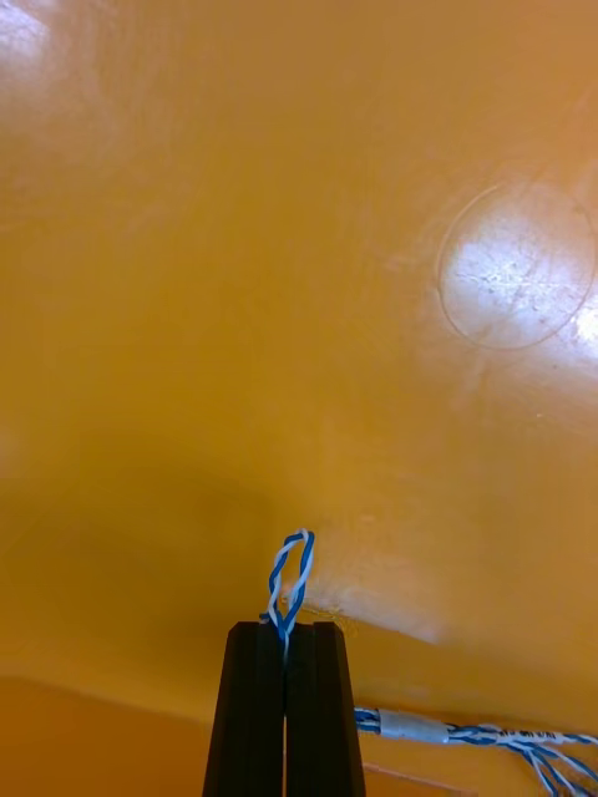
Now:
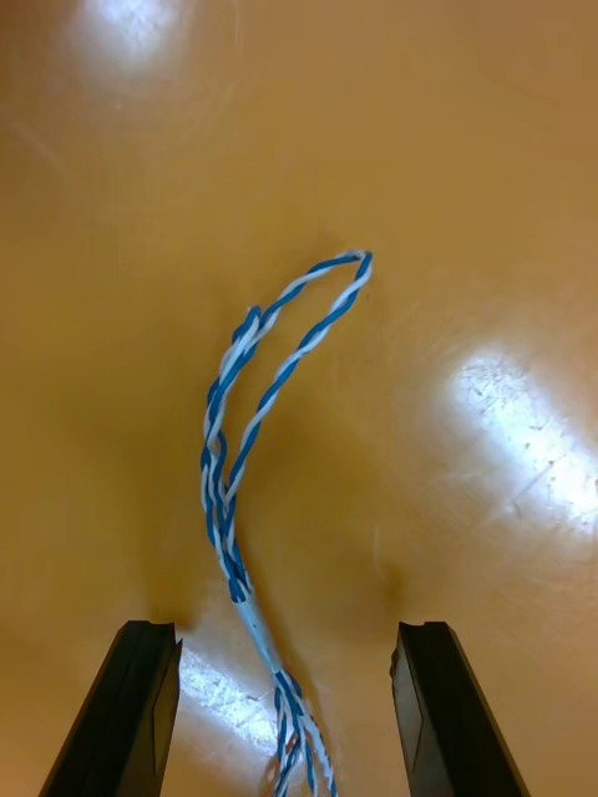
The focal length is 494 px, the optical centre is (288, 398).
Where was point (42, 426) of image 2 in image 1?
[60, 289]
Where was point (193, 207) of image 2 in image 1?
out of view
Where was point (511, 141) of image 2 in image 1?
out of view
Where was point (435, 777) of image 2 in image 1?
on the gripper
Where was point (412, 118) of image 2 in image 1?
out of view
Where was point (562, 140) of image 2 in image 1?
out of view
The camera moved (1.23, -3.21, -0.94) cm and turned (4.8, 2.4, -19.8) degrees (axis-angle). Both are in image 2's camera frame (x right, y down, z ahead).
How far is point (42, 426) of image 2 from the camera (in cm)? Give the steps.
Match in image 1: (60, 289)
Lens distortion: small
Corrected for the turn = (60, 289) rotated by (-4.8, -2.4, 19.8) degrees = (84, 256)
Disparity in y = 256 - 426 = -170 px
Pixels from centre = 256 - 398 = -142 px
Depth = (focal length * move down - pixels from centre * move ahead) / disparity = (494 * (-3.21) - (-142) * (-0.94)) / (-170) = (-1585.74 - 133.48) / (-170) = -1719.22 / (-170) = 10.1 cm
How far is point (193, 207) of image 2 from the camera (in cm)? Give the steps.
Match in image 1: out of view, so can't triangulate
Depth ~ 9.0 cm
